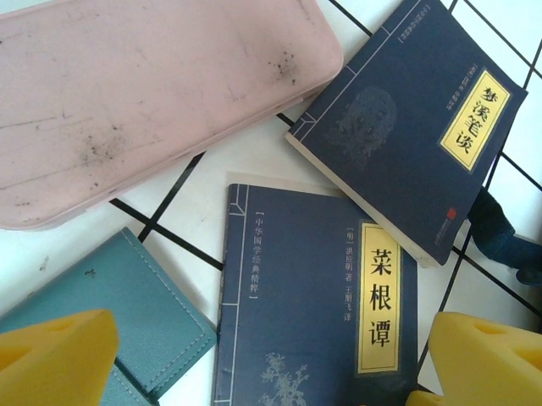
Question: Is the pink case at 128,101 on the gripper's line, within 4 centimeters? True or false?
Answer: False

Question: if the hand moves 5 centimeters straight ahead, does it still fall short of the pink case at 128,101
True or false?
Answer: True

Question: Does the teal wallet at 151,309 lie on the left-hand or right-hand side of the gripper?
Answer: Left

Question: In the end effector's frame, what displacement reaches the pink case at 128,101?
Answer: 6.7 centimeters to the left, 4.6 centimeters up, 9.1 centimeters forward

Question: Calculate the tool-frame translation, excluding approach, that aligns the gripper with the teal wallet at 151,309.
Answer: 5.7 centimeters to the left, 4.1 centimeters down

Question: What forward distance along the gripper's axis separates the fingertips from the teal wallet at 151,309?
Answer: 5.0 centimeters

